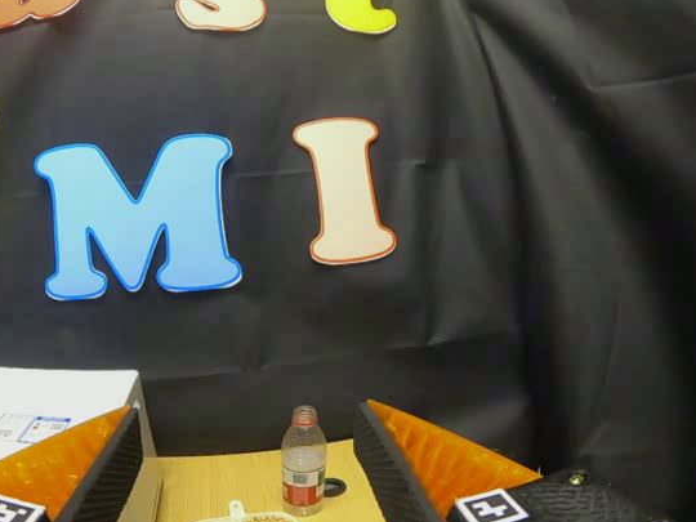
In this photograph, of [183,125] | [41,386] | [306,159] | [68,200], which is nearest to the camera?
[41,386]

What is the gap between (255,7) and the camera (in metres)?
0.657

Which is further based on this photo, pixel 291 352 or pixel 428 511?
pixel 291 352

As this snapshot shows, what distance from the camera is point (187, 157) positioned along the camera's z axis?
2.060 ft

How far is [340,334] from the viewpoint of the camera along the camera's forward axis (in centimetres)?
74.6

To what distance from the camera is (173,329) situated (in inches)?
25.04

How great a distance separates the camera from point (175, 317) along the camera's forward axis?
2.089ft

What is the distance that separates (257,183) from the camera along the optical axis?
0.680 m

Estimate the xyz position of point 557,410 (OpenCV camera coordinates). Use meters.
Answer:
(0.427, 0.324, 0.678)

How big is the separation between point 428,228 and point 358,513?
0.575 m

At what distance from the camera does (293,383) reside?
2.350 ft

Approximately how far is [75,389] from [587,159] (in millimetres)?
900

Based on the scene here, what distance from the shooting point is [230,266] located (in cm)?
66.8

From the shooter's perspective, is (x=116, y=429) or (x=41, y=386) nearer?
(x=116, y=429)

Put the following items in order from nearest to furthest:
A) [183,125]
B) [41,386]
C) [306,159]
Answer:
[41,386], [183,125], [306,159]

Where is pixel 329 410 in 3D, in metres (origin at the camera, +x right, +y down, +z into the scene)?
(-0.022, 0.323, 0.742)

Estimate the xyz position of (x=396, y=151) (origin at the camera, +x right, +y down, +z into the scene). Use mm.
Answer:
(101, -236, 772)

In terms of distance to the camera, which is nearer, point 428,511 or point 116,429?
point 428,511

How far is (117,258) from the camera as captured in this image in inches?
23.36

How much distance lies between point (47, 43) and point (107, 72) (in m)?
0.153

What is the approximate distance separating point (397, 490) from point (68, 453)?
0.333 ft

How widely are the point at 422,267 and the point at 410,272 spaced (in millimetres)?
27

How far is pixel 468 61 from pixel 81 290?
92.3 cm
